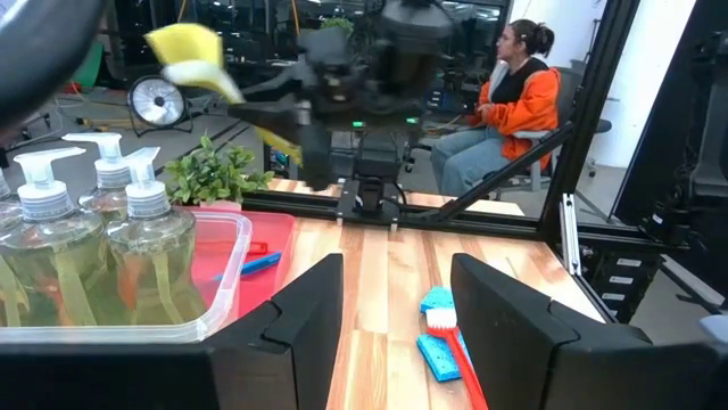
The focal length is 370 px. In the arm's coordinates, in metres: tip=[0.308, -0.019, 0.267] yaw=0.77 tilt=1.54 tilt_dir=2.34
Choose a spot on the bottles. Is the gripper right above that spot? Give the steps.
Bottles: pixel (92, 246)
Spot straight below the gripper: below the picture
Error right in the picture: about -0.201 m
Error up in the picture: about 0.133 m
Picture right, in the arm's axes = (cos(yaw), sin(yaw)) = (cos(0.77), sin(0.77)) = (0.718, 0.696)
Picture up, in the arm's axes = (-sin(yaw), cos(yaw)) = (-0.696, 0.718)
Move = error right * picture right + error up * picture up = -0.201 * (0.718, 0.696) + 0.133 * (-0.696, 0.718) = (-0.237, -0.044) m
New position = tip + move = (0.308, -0.019) + (-0.237, -0.044) = (0.071, -0.063) m
Distance to move = sqrt((-0.237)^2 + (-0.044)^2) = 0.241 m
Lined up (within 0.02 m)? 0.241 >= 0.02, so no
